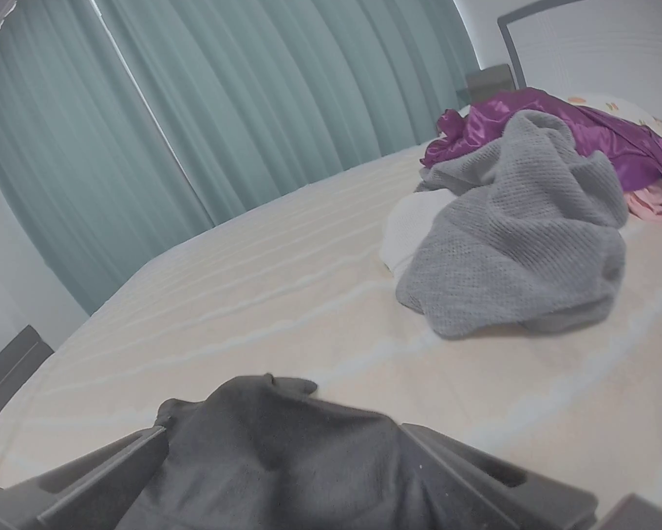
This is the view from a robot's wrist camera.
Distance from point column 363, row 348 to point column 307, row 243?
1: 48.5 cm
2: 25.5 cm
3: 13.4 cm
Answer:
2
How far off is point column 245, row 313 from whoever took this picture?
1: 13.2 cm
2: 27.9 cm
3: 58.8 cm
Answer:
2
Give me the direct distance from point column 241, row 134 to point column 467, row 422.
1: 141.9 cm
2: 229.9 cm
Answer:
1
Quick check: how far is point column 245, row 313 from point column 447, row 295?
1: 31.0 cm
2: 21.5 cm
Answer:
2
How far back from the lens is point column 363, row 348?
1: 18.0 cm
2: 26.7 cm
Answer:
1
How far is point column 467, row 422 from where the picture was taken?
1: 3.3 cm
2: 7.4 cm
3: 11.0 cm
4: 5.0 cm
Answer:
3
What's the distance from my viewpoint to point column 426, row 279?
1: 6.5 cm
2: 3.9 cm
3: 18.2 cm
4: 10.9 cm
Answer:
3
